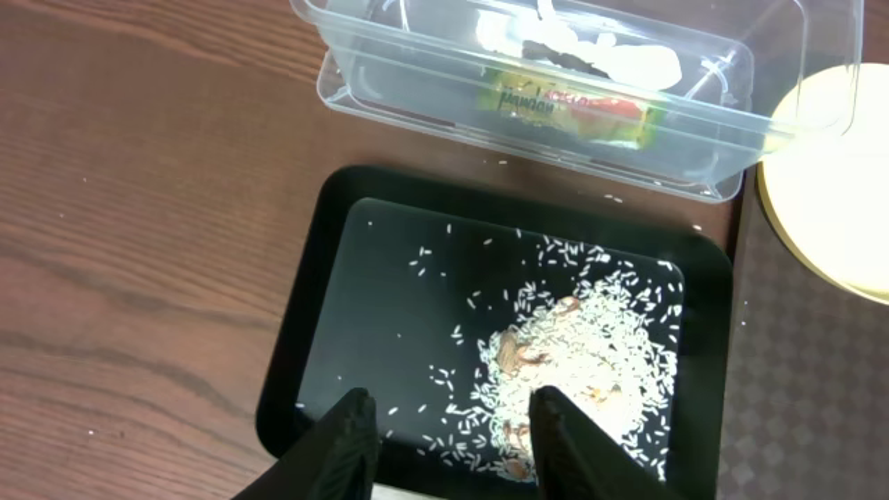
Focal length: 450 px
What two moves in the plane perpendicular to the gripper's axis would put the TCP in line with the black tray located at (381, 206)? Left by 4.8 centimeters / down by 4.4 centimeters
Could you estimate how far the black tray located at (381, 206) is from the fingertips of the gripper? About 24.9 centimeters
